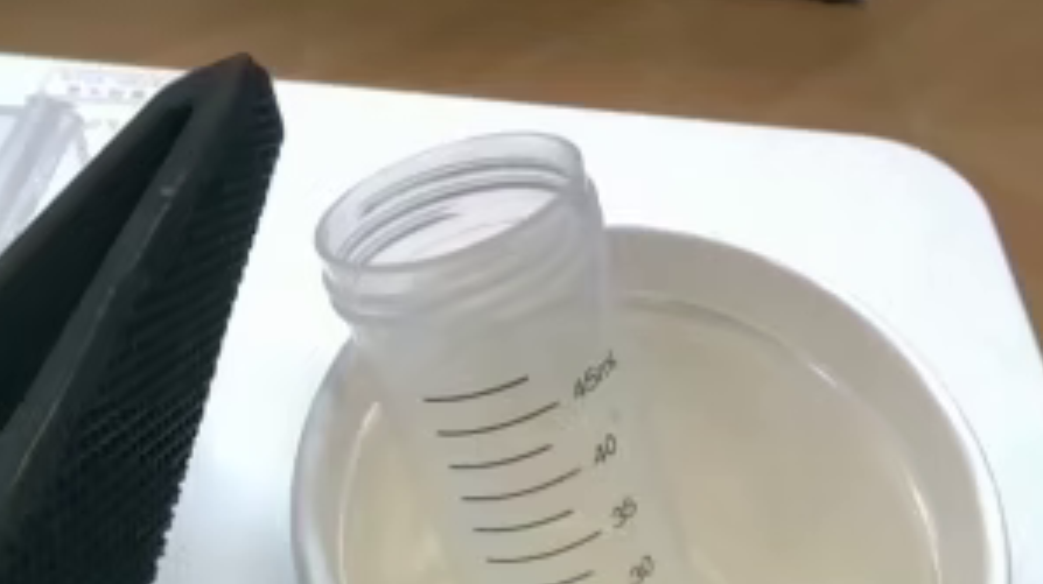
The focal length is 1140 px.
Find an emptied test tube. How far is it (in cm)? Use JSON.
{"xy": [481, 421], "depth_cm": 12.9}
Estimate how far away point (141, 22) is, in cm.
143.7
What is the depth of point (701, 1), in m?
1.657
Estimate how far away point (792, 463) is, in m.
0.144
